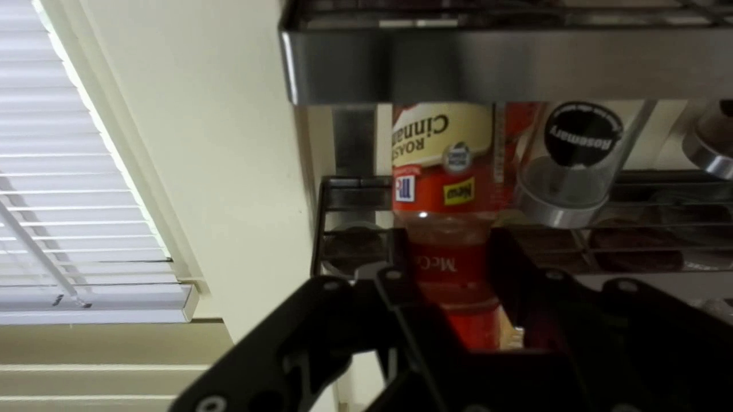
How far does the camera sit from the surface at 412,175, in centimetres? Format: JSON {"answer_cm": 15.7}
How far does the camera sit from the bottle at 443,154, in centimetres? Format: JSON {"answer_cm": 15.0}
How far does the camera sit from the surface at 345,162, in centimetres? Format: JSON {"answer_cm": 27.3}
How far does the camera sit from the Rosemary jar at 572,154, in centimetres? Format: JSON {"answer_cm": 17.9}
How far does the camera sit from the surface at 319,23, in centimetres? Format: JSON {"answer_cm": 13.2}
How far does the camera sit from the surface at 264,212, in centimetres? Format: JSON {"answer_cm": 27.1}
